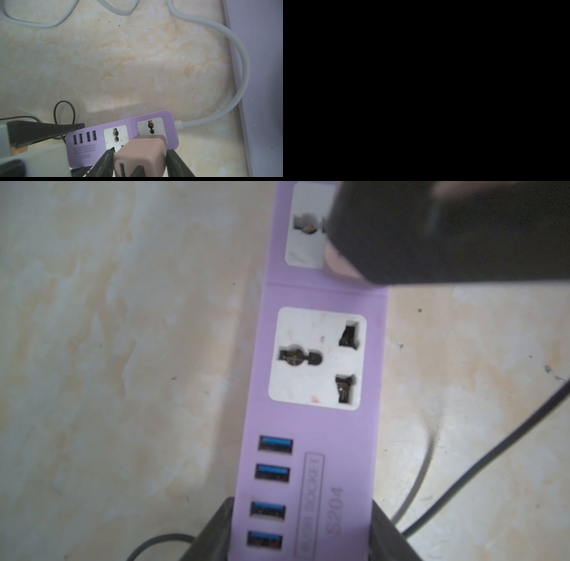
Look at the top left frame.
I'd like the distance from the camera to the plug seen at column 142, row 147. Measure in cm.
In camera coordinates, the plug seen at column 142, row 147 has a depth of 8.5 cm.
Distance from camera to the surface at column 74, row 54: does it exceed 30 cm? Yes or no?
no
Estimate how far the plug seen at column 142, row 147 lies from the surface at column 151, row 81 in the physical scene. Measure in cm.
The distance separating the surface at column 151, row 81 and the plug seen at column 142, row 147 is roughly 9.9 cm.
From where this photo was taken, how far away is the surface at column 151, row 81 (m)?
The distance from the camera to the surface at column 151, row 81 is 0.163 m.
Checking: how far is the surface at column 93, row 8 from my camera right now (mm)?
The range from the camera to the surface at column 93, row 8 is 195 mm.
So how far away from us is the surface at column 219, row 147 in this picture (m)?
The distance between the lens and the surface at column 219, row 147 is 0.139 m.
